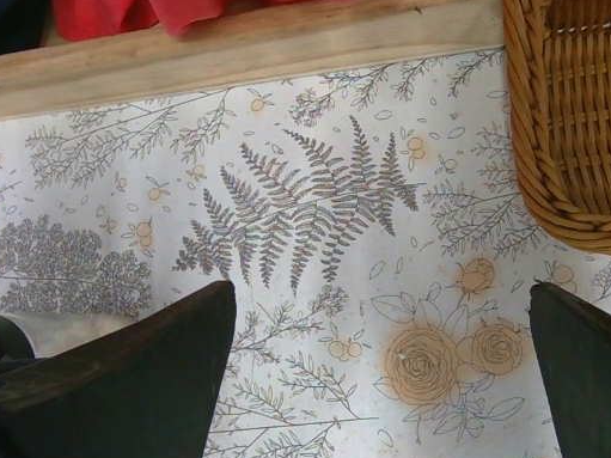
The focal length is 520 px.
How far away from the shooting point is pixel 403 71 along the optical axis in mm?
305

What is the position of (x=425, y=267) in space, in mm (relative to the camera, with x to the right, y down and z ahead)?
(66, 21, 280)

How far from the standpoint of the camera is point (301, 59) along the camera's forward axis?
1.003ft

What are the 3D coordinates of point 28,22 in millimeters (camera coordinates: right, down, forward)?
(-182, -138, 375)

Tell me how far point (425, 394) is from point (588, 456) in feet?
0.57

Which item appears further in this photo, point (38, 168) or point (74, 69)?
point (38, 168)

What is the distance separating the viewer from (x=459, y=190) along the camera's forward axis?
28.0 centimetres

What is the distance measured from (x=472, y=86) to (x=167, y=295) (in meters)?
0.22

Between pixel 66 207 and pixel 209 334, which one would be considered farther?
pixel 66 207

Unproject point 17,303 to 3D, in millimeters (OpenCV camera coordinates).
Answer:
(-189, 49, 375)

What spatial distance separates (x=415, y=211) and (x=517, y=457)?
0.456 feet

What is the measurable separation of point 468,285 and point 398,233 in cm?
4.8

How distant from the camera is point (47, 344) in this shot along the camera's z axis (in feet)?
0.85

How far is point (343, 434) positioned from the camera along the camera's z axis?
0.28 metres

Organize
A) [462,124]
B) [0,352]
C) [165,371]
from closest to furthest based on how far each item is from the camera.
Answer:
1. [165,371]
2. [0,352]
3. [462,124]

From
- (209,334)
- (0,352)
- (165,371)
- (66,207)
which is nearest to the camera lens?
(165,371)

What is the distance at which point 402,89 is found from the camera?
0.30 m

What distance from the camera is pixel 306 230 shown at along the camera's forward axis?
309mm

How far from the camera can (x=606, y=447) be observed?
91mm

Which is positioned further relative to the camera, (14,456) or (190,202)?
(190,202)

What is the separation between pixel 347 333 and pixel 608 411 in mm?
204

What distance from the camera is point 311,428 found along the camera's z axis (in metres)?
0.29

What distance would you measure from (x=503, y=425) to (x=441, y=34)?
21.0 cm
